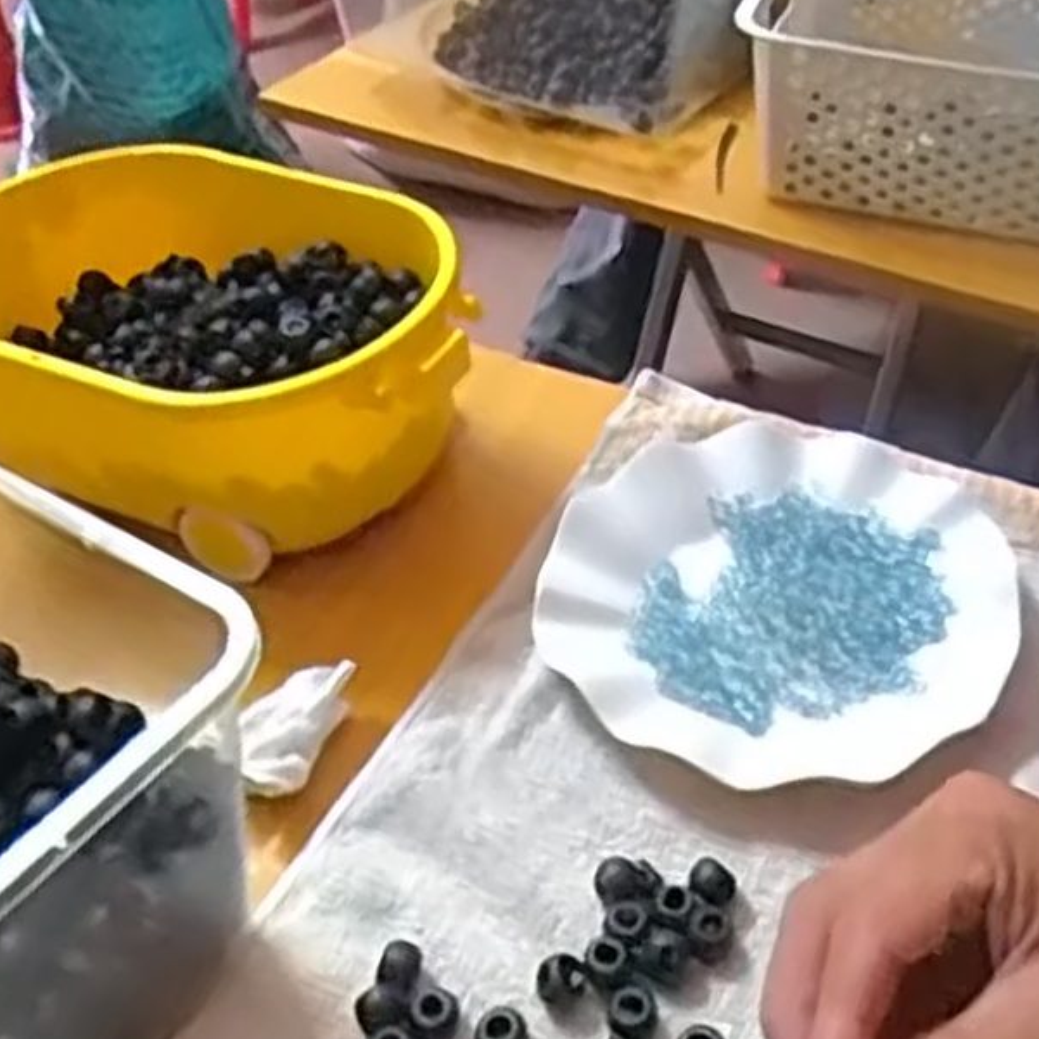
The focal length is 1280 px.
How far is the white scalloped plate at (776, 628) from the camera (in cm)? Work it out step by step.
Endpoints: (531, 612), (1021, 609)
Actual span ≈ 19.8 cm
Span in pixels = √((1021 − 531)² + (612 − 609)²) = 490 px
Depth = focal length × actual span / span in pixels = 1280 × 19.8 / 490 = 51.7 cm
